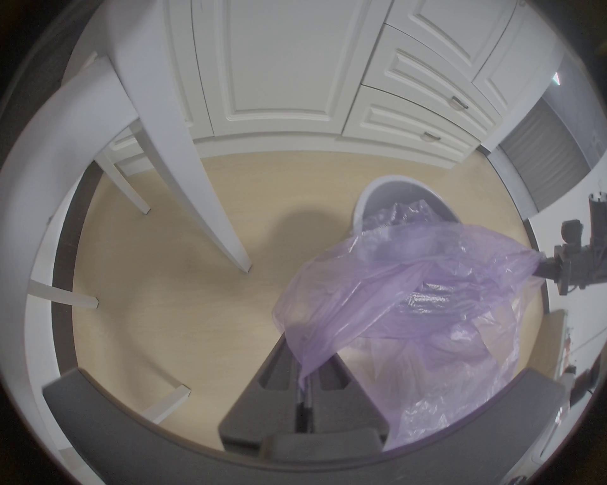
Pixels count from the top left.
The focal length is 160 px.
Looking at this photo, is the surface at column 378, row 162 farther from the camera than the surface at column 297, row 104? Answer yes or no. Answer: yes
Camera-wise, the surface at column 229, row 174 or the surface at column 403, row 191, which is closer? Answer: the surface at column 403, row 191
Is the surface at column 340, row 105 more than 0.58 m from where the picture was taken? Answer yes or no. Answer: no
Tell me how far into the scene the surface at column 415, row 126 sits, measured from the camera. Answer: about 0.452 m
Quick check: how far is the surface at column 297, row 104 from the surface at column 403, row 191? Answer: about 0.368 m
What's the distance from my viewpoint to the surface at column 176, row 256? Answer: about 0.343 m
